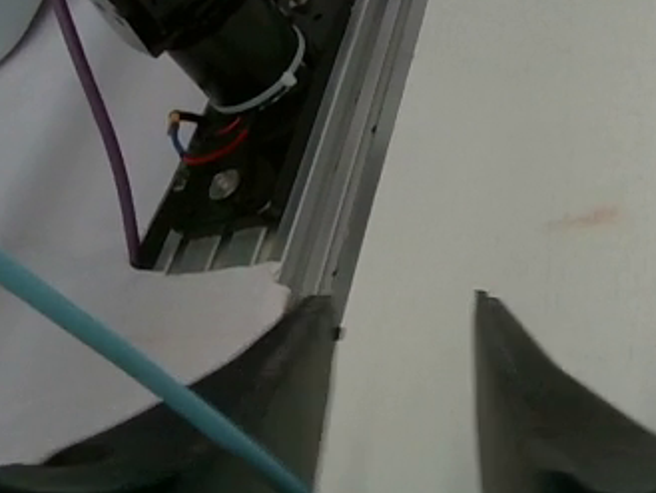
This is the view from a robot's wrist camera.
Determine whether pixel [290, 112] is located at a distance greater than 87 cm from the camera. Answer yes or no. No.
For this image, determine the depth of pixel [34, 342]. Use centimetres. 45.0
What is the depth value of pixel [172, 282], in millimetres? 412
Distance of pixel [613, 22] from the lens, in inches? 13.4
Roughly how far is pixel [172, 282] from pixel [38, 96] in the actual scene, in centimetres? 32.9
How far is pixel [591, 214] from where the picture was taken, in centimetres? 28.7
